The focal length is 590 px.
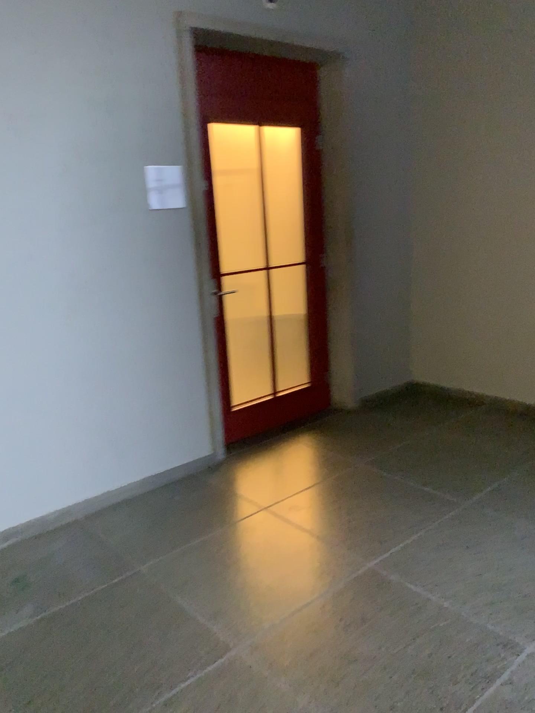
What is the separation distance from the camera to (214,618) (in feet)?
7.09

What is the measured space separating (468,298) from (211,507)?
2395 mm

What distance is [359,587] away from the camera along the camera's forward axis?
7.50ft

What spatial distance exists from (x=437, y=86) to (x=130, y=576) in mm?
3661

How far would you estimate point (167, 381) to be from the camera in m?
3.27

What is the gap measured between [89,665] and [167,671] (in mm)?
274

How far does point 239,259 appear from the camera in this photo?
370 cm

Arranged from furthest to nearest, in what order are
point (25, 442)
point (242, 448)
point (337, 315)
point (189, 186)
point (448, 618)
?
1. point (337, 315)
2. point (242, 448)
3. point (189, 186)
4. point (25, 442)
5. point (448, 618)

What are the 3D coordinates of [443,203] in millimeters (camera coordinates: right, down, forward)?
(1265, -1041, 4211)

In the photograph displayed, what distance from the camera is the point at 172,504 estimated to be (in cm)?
306

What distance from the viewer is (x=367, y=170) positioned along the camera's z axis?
165 inches

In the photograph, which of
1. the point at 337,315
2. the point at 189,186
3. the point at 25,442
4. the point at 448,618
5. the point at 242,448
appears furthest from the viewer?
the point at 337,315

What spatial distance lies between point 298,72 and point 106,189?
1.72 m

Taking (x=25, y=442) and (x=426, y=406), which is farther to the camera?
(x=426, y=406)

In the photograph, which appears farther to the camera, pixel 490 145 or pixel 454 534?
pixel 490 145

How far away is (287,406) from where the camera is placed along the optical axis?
13.6 ft

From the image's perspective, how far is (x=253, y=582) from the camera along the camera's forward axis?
236cm

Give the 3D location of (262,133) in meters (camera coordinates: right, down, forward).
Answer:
(-0.03, -1.35, 3.70)

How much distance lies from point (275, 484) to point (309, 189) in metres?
2.04

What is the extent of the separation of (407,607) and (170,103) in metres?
2.61

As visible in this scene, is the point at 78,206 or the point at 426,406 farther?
the point at 426,406

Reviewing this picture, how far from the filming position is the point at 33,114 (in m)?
2.62

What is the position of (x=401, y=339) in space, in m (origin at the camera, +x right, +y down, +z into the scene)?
(1.06, -0.07, 4.64)
